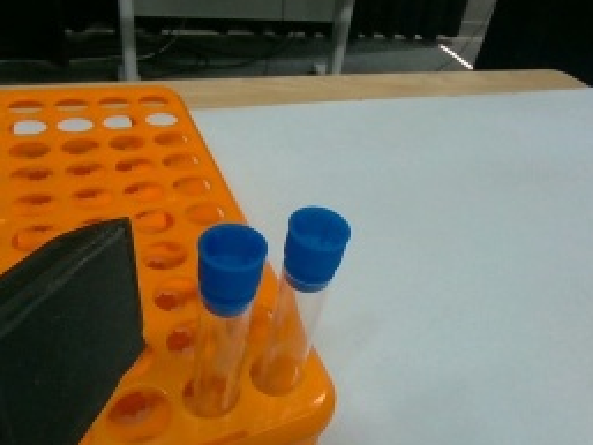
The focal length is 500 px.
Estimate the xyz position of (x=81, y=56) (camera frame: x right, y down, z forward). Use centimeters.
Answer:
(-77.6, -60.5, 187.1)

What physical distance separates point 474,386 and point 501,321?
0.166ft

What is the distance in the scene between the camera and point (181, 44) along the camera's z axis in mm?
2045

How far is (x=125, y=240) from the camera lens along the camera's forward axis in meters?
0.080

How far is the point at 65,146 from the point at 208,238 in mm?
178

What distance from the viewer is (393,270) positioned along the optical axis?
28.9 cm

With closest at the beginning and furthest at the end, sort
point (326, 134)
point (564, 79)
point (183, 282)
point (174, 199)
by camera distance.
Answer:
point (183, 282) → point (174, 199) → point (326, 134) → point (564, 79)

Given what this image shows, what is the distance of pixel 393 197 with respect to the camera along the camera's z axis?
0.348m

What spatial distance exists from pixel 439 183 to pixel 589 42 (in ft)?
3.761

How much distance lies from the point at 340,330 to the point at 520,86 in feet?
1.649

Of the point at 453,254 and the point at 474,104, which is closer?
the point at 453,254

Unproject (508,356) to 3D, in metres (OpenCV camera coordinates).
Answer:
(0.110, 0.069, 0.251)

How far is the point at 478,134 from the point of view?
1.458 ft

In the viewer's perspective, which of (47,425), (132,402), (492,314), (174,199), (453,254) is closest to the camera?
(47,425)

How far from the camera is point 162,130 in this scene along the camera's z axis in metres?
0.284

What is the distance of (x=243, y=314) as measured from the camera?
0.128 metres

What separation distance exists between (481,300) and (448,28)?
8.600 ft

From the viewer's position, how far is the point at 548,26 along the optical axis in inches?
52.11

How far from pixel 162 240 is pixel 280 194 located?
4.97 inches

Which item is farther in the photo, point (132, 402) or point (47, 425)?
point (132, 402)

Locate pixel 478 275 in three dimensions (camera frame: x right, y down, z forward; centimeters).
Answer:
(11.1, 3.2, 29.7)

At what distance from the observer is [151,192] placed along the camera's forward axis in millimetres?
243

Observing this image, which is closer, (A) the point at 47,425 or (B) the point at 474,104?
(A) the point at 47,425
